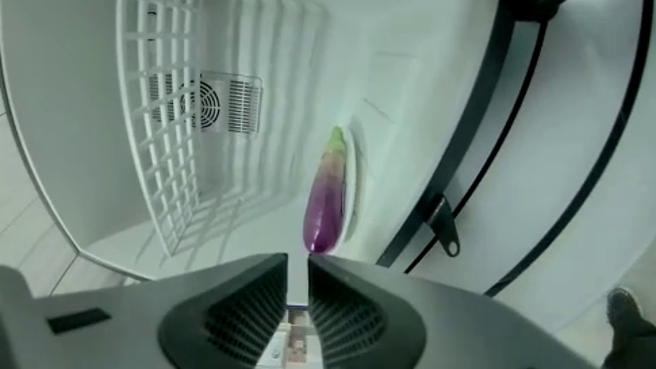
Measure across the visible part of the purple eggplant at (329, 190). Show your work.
True size: about 5.3 cm
Endpoints: (311, 187), (346, 193)
Size in the image = sqrt((346 - 311)^2 + (193 - 187)^2) = 36 px
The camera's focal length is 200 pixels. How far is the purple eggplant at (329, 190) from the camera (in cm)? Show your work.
Distance = focal length * true size / size in the image = 200 * 5.3 / 36 = 29.4 cm
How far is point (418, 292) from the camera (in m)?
0.064
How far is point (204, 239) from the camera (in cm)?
33.8
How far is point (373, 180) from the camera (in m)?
0.243
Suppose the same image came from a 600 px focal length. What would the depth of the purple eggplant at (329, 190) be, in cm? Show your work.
Distance = focal length * true size / size in the image = 600 * 5.3 / 36 = 88.3 cm
